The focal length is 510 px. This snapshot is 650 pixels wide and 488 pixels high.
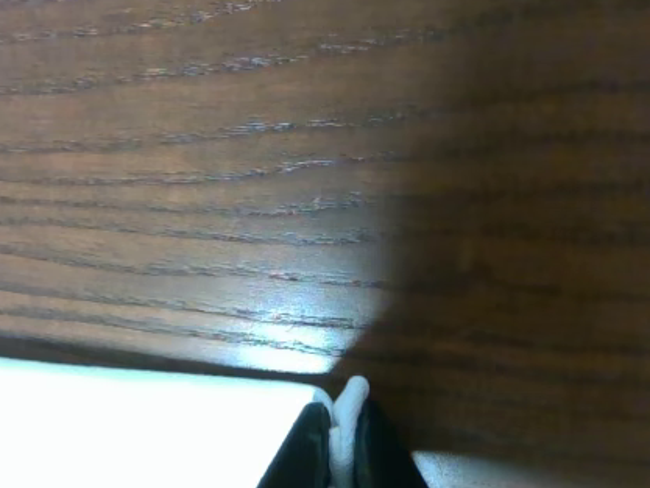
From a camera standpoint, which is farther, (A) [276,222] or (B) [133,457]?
(B) [133,457]

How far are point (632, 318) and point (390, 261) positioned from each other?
1.57 inches

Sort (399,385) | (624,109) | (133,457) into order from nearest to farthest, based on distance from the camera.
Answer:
1. (624,109)
2. (399,385)
3. (133,457)

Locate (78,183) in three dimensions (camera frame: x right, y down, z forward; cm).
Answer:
(-5.0, -1.2, 10.4)

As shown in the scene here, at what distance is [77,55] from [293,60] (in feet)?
0.144

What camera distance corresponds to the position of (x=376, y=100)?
83 mm

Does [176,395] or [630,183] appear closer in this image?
[630,183]

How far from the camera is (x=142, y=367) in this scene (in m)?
0.110

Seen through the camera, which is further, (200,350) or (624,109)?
(200,350)

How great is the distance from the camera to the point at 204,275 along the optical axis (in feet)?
0.329

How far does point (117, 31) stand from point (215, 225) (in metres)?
0.039

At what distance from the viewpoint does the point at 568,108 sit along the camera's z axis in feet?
0.246

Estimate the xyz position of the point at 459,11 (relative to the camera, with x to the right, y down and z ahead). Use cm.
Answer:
(2.0, -3.5, 7.7)

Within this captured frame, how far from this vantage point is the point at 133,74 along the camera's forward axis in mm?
95

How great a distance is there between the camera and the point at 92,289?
10.9 cm

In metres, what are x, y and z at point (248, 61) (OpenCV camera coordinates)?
(-0.013, -0.031, 0.088)

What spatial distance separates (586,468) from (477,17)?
0.078m

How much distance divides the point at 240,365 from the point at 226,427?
15mm

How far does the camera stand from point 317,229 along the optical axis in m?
0.091

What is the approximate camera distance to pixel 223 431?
0.348ft

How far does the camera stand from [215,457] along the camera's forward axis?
108 millimetres

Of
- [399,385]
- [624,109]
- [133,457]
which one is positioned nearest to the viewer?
[624,109]

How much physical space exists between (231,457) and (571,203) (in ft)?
0.273
